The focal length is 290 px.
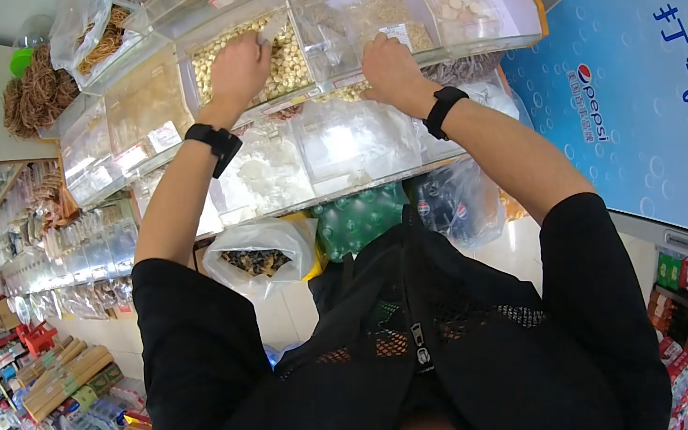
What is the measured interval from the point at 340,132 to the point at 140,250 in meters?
0.585

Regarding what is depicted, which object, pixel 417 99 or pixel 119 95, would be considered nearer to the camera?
pixel 417 99

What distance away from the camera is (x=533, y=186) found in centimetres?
23.5

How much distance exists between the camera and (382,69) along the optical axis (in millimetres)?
360

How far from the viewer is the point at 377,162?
29.57 inches

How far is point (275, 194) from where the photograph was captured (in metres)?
0.776

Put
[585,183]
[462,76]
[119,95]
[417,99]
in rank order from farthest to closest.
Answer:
[462,76] → [119,95] → [417,99] → [585,183]

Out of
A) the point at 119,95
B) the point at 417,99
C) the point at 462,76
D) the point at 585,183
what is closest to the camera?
the point at 585,183

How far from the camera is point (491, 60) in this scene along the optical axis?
58.2cm

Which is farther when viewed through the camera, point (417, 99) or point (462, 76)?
point (462, 76)

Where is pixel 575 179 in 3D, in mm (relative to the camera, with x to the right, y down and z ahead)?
(218, -32, 206)

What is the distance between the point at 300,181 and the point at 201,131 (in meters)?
0.461

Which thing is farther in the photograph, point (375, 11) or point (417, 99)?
point (375, 11)

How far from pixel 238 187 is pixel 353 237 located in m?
0.389

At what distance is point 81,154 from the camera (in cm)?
49.4

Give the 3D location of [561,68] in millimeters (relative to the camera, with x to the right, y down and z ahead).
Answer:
(647, -423, 586)

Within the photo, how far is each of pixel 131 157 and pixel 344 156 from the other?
52.2 cm

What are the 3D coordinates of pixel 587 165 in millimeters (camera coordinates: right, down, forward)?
(724, -140, 619)

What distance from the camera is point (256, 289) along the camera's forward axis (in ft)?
2.684

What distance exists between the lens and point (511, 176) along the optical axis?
9.97 inches

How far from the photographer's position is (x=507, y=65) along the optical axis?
0.886 meters

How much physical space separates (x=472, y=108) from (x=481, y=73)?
445 millimetres

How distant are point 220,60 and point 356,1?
0.983 feet
